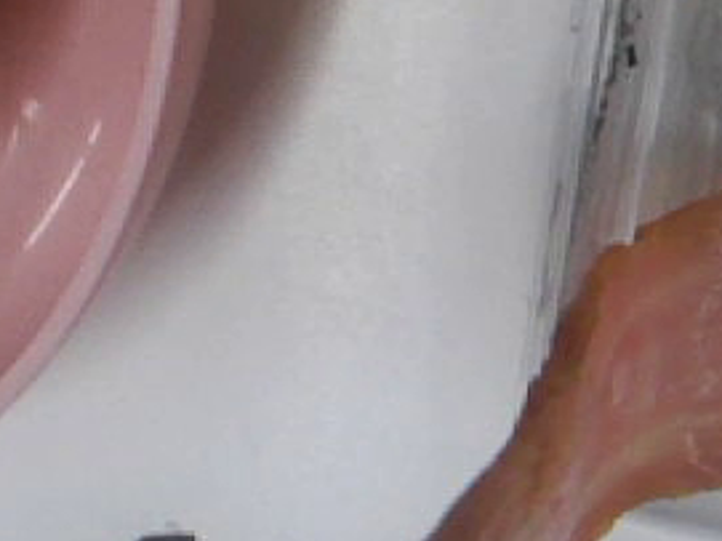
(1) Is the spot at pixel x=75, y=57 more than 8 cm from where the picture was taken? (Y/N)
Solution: Y.
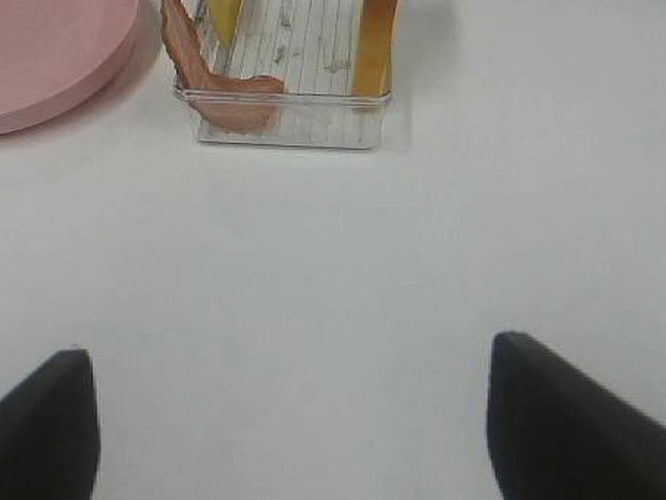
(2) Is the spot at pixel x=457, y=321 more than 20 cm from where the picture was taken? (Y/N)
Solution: Y.
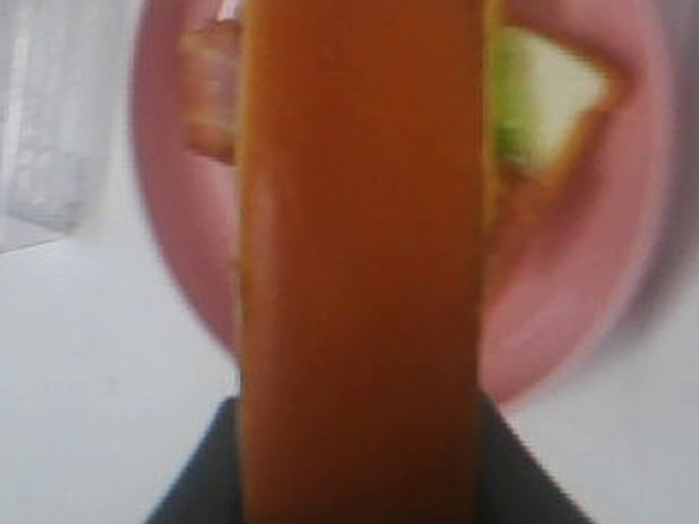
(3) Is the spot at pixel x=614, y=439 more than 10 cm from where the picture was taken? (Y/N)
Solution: Y.
